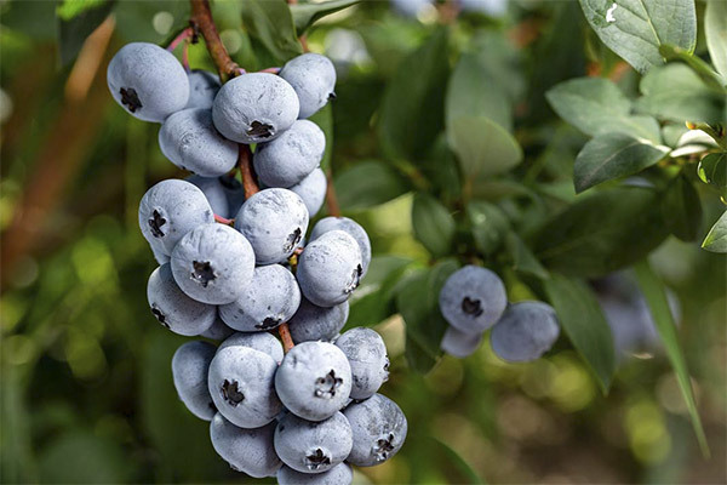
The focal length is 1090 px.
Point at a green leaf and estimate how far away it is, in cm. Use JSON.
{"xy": [670, 340], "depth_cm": 26.0}
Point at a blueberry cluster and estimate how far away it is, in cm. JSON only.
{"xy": [494, 313], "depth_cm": 25.0}
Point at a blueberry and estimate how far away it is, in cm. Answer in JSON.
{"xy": [255, 108], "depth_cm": 20.3}
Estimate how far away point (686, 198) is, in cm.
24.6
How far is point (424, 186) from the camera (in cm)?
29.8
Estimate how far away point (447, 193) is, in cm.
29.1
